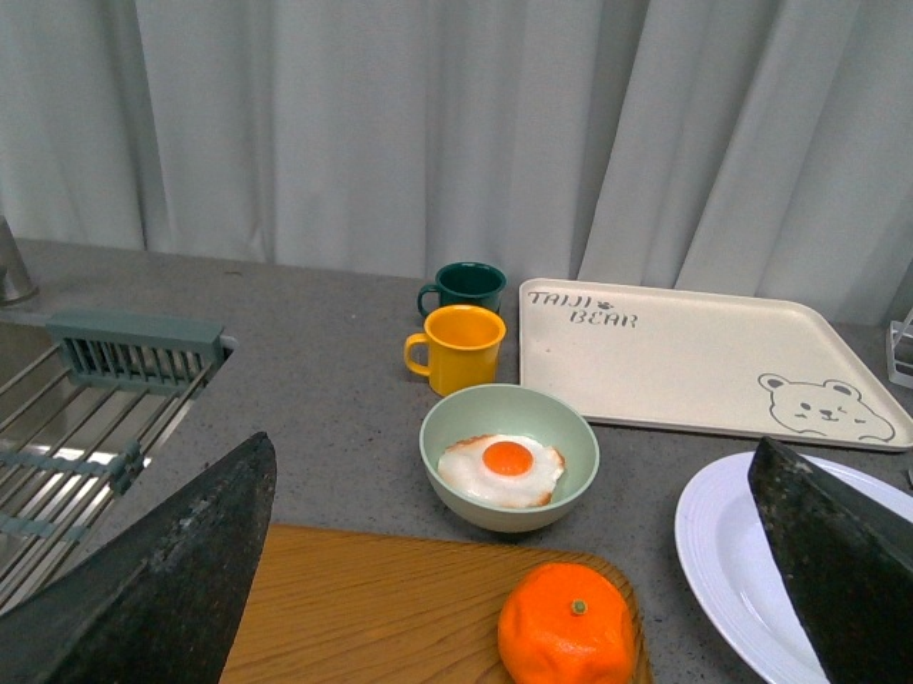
**If the orange at (565, 630) were removed, would the number of items to the right of the gripper, from the camera's view, go down?**
yes

**In the unaltered camera image, is the orange at (565, 630) to the left or right of the gripper?**
right

